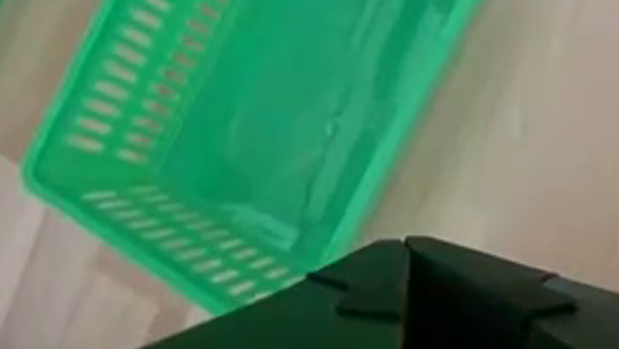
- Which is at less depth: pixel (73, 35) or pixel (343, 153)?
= pixel (343, 153)
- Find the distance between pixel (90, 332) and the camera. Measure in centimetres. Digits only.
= 29.2
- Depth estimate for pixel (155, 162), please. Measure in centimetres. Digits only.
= 28.5
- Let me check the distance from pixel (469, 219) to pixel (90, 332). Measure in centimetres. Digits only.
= 16.0
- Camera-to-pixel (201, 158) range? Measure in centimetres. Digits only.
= 28.3
